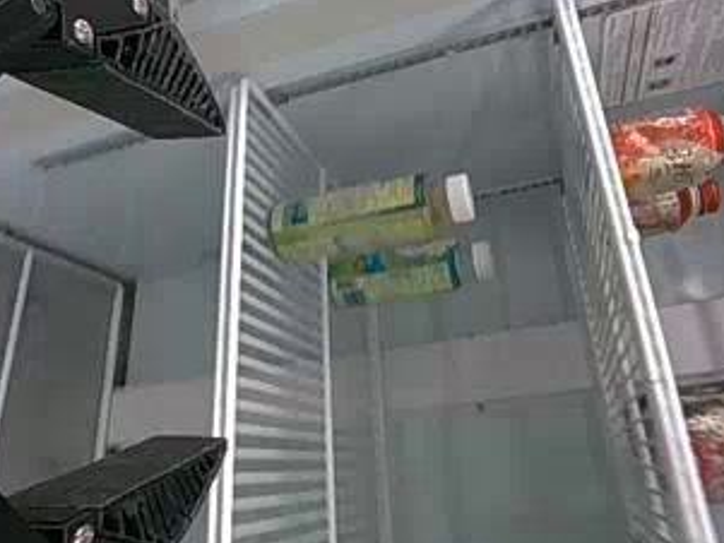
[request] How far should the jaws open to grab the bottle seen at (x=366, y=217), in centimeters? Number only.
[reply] 5.3
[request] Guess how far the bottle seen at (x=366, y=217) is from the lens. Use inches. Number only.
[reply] 17.5
